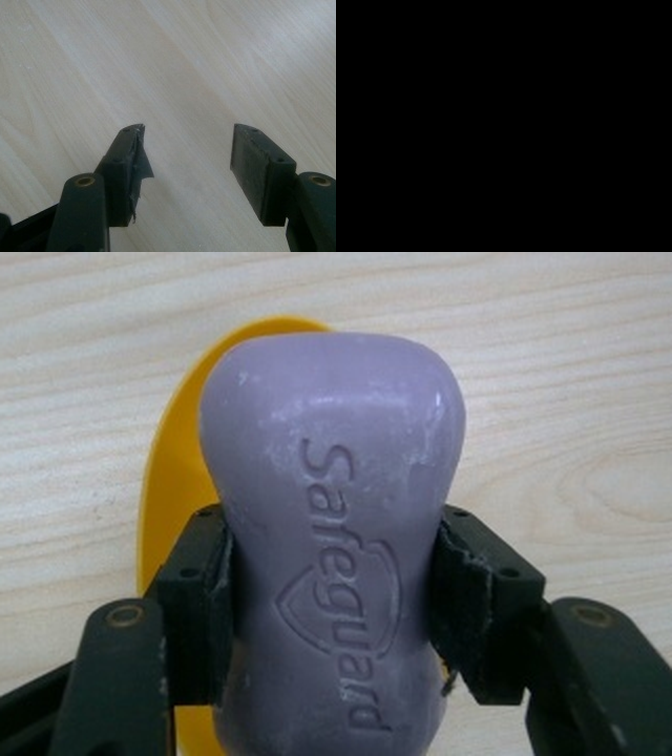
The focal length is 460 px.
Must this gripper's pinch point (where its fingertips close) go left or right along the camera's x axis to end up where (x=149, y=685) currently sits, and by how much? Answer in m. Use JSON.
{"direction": "left", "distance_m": 0.020}

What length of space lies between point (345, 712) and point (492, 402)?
0.149 metres

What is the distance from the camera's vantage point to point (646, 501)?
7.85 inches

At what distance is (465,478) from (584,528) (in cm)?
5.4

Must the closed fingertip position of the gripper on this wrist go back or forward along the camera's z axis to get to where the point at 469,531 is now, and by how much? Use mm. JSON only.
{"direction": "back", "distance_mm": 28}

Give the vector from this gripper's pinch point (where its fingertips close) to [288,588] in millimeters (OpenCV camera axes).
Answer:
(-6, 6, -42)

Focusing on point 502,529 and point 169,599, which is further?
point 502,529

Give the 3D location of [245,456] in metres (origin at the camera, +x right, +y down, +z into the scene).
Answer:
(-0.014, -0.007, 0.069)

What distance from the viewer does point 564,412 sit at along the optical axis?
0.195 meters

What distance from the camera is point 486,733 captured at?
6.87 inches

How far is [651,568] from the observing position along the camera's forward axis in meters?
0.197

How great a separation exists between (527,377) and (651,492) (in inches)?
2.78

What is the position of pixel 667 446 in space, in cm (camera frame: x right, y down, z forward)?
(13.8, -2.4, 20.4)

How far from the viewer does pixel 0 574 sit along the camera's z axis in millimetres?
142

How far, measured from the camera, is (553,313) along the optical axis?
7.80 inches

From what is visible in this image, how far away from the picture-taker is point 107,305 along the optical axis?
157 millimetres

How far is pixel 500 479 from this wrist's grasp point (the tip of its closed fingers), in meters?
0.099

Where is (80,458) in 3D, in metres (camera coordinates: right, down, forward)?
(-0.089, -0.016, 0.151)

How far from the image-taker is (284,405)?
6.7 centimetres

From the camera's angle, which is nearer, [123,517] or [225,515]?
[225,515]

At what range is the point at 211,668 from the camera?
0.069m

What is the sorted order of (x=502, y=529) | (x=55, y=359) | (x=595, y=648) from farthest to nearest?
(x=502, y=529) > (x=55, y=359) > (x=595, y=648)

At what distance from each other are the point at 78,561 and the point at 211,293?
109 millimetres

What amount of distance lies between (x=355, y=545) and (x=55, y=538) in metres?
0.125

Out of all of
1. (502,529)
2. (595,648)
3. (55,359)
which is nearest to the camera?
(595,648)

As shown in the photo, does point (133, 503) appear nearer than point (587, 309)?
Yes
